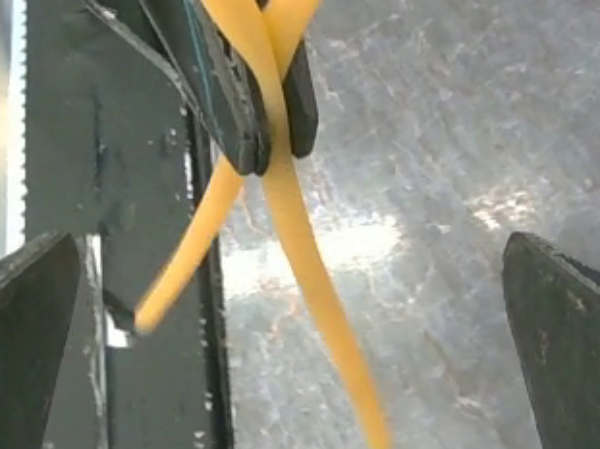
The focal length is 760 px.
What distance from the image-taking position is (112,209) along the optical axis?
45.2 centimetres

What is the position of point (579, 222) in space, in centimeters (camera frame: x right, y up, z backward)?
(13.5, 0.1, -36.4)

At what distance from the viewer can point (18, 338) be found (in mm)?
120

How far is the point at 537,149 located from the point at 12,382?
0.32 m

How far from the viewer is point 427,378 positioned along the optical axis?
1.215 ft

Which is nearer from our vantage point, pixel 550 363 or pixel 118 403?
pixel 550 363

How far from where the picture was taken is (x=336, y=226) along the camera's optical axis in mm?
406

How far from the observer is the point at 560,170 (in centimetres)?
37.4

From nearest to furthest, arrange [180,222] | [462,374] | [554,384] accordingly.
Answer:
[554,384] → [462,374] → [180,222]

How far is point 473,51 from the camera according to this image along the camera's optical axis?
0.41 m

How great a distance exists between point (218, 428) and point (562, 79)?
0.25 meters

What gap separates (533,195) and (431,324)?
0.268 feet

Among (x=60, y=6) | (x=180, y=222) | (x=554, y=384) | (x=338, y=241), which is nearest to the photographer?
(x=554, y=384)

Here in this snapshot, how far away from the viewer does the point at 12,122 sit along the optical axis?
496mm

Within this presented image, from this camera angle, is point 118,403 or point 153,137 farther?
point 153,137

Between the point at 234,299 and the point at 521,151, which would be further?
the point at 234,299

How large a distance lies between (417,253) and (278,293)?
0.252ft

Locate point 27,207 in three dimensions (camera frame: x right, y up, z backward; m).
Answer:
(-0.170, 0.011, -0.472)

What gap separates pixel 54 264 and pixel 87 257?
32.0cm

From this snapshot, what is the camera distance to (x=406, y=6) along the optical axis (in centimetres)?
42.5

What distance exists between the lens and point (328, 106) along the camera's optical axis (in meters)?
0.42

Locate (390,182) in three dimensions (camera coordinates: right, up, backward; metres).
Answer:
(0.048, 0.023, -0.402)

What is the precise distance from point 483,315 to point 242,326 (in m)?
0.13
